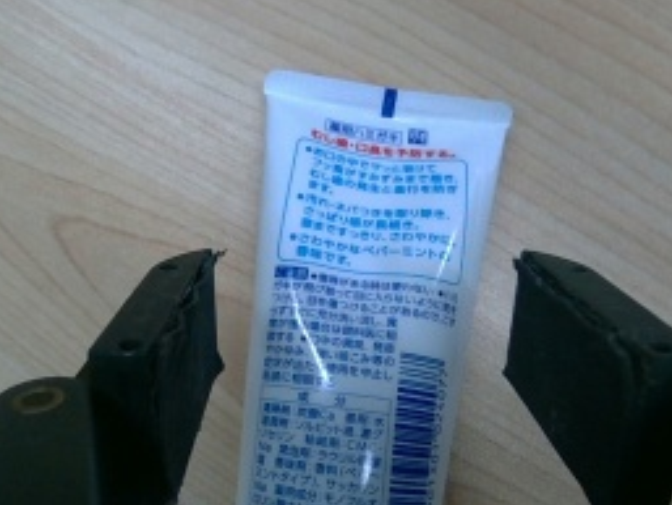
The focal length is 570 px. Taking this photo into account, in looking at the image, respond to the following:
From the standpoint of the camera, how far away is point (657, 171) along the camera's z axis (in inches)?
5.88

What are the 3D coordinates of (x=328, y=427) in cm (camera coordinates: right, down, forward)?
(-0.2, 3.4, 11.1)

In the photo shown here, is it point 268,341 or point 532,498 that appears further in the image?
point 532,498

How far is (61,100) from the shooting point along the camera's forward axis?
5.66 inches

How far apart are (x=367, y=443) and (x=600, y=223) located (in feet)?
0.276

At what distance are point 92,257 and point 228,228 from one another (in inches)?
1.37

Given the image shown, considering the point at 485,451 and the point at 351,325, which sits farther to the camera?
the point at 485,451

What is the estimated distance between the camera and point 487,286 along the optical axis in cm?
14.4

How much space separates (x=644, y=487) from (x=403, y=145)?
0.089 m

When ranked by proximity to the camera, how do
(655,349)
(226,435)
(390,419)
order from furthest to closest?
(226,435) > (390,419) > (655,349)

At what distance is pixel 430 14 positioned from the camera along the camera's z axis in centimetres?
15.1

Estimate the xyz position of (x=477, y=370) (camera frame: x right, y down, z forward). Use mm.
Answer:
(35, 29, 142)

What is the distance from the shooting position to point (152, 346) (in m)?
0.069

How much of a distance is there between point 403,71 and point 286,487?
4.11 inches

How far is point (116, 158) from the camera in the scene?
0.143 m

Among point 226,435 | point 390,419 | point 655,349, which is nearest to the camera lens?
point 655,349

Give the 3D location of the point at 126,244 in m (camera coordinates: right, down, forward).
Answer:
(-0.053, -0.002, 0.141)

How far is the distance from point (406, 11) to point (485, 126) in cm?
3.9

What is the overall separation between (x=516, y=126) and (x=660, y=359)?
0.305ft

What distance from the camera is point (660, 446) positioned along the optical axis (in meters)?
0.071

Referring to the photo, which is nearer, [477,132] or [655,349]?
[655,349]

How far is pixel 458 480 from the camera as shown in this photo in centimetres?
13.9

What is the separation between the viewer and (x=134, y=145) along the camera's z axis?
144mm
